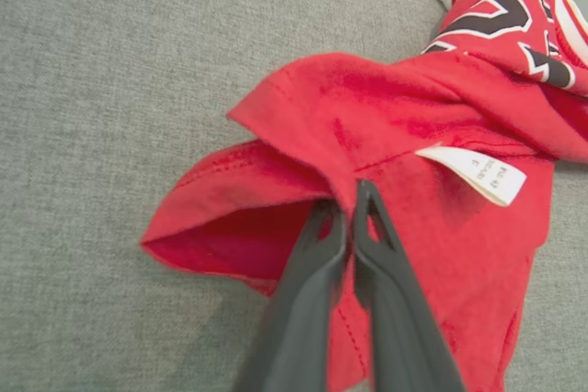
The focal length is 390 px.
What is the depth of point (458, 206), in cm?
14.1
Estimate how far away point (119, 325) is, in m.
0.11
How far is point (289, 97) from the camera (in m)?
0.10
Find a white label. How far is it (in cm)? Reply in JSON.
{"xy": [490, 174], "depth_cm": 12.4}
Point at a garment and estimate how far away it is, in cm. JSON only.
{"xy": [515, 92], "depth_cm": 17.6}
